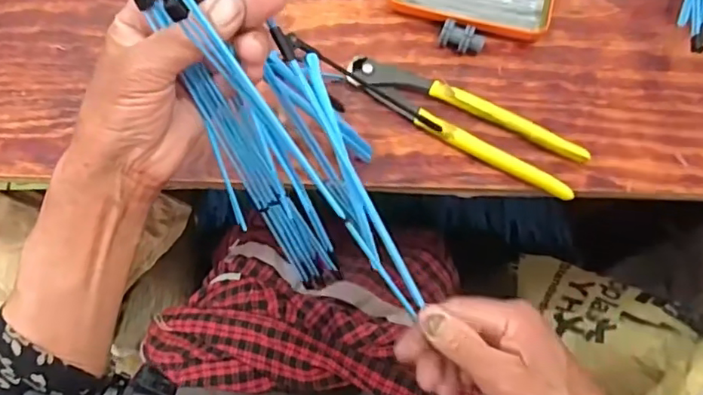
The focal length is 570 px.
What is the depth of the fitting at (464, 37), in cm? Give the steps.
Opposite edges: (439, 32), (484, 46)
Real size parallel to the image plane: about 4.1 cm
Apparent size = sqrt((484 - 439)^2 + (46 - 32)^2) = 47 px
Depth = focal length * real size / apparent size = 570 * 4.1 / 47 = 49.7 cm
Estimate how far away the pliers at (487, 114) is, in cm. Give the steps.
Opposite edges: (364, 56), (579, 163)
Real size parallel to the image plane: about 19.7 cm
Apparent size = sqrt((579 - 364)^2 + (163 - 56)^2) = 240 px
Depth = focal length * real size / apparent size = 570 * 19.7 / 240 = 46.8 cm
